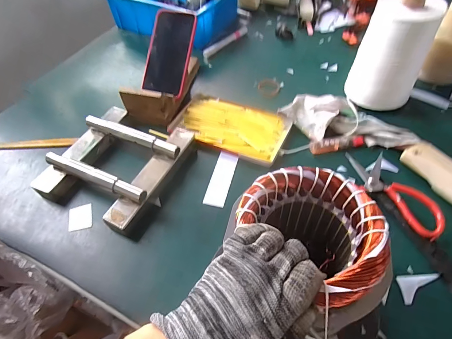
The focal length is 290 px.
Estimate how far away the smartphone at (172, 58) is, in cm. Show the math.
Edges: (178, 11), (160, 93)
True size across the view ≈ 16.3 cm
Apparent size = √((178 − 160)² + (93 − 11)²) = 84 px
Depth = focal length × true size ÷ apparent size = 290 × 16.3 ÷ 84 = 56.3 cm
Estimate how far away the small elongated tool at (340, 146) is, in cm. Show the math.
Edges: (309, 148), (364, 140)
True size across the view ≈ 9.4 cm
Apparent size = √((364 − 309)² + (148 − 140)²) = 56 px
Depth = focal length × true size ÷ apparent size = 290 × 9.4 ÷ 56 = 48.7 cm
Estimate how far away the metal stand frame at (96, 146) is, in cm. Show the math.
Edges: (46, 153), (160, 205)
True size across the view ≈ 20.1 cm
Apparent size = √((160 − 46)² + (205 − 153)²) = 125 px
Depth = focal length × true size ÷ apparent size = 290 × 20.1 ÷ 125 = 46.6 cm
